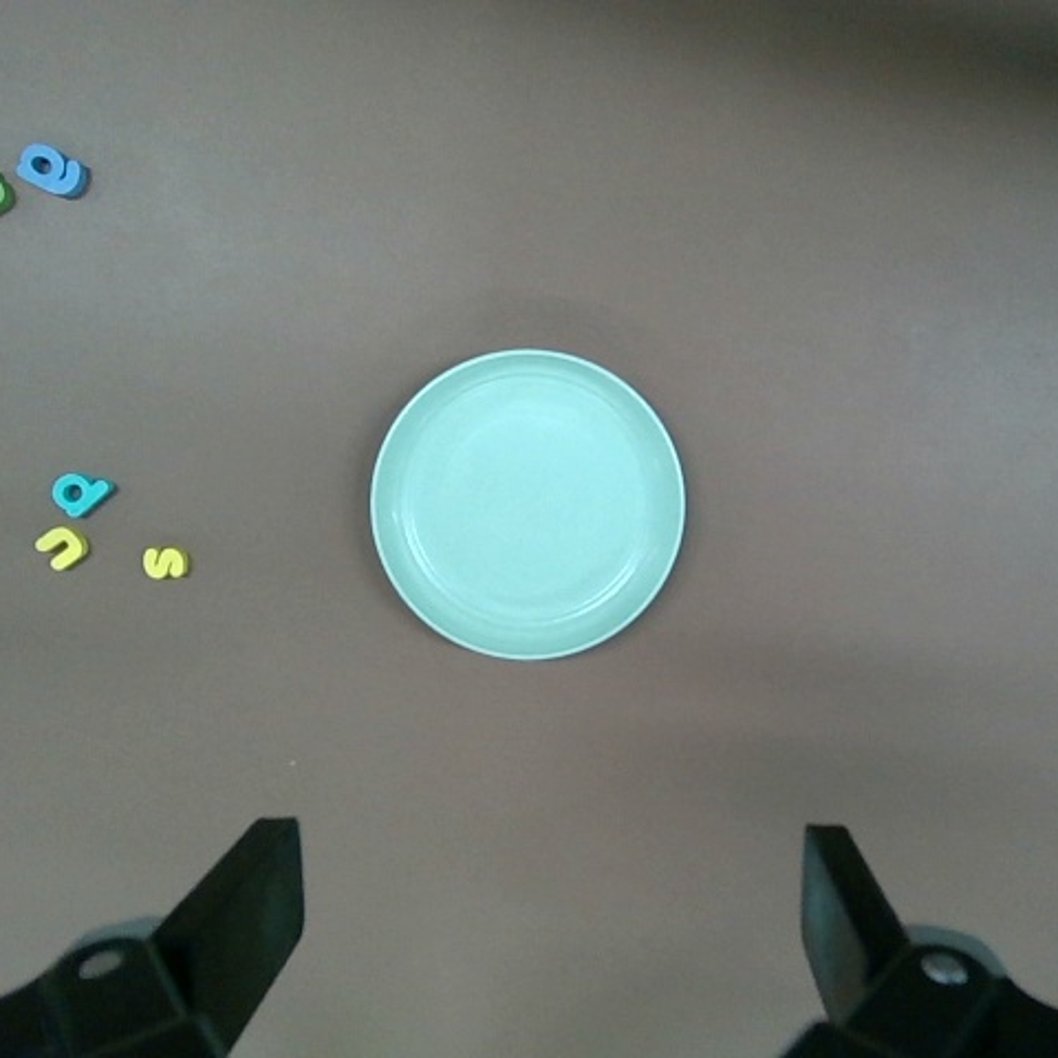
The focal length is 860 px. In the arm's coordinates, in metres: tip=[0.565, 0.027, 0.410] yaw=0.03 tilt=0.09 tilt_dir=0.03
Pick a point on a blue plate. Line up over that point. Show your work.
Blue plate: pixel (530, 479)
Spot straight below the gripper: (538, 552)
Offset right in the image ≈ -0.005 m
Offset up in the image ≈ 0.049 m
Image right, in the arm's axes = (cos(yaw), sin(yaw)) = (cos(0.03), sin(0.03)) = (1.000, 0.030)
Image up, in the arm's axes = (-sin(yaw), cos(yaw)) = (-0.030, 1.000)
Move = offset right × image right + offset up × image up = -0.005 × (1.000, 0.030) + 0.049 × (-0.030, 1.000) = (-0.006, 0.049) m
Target = tip + move = (0.565, 0.027) + (-0.006, 0.049) = (0.559, 0.076) m
Length of the move = √((-0.006)² + 0.049²) = 0.049 m
Lined up before moving (within 0.02 m)? 0.049 ≥ 0.02, so no
